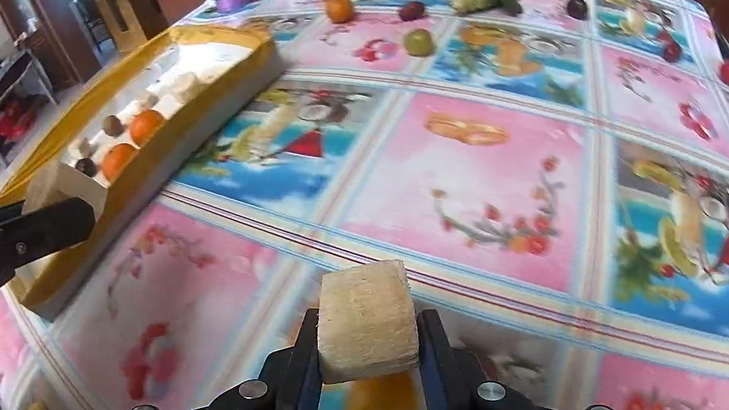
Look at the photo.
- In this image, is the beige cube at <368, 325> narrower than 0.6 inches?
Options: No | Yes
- No
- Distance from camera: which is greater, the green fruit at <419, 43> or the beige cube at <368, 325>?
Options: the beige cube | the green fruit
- the green fruit
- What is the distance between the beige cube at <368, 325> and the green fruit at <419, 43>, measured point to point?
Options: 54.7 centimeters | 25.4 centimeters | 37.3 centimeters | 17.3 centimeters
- 25.4 centimeters
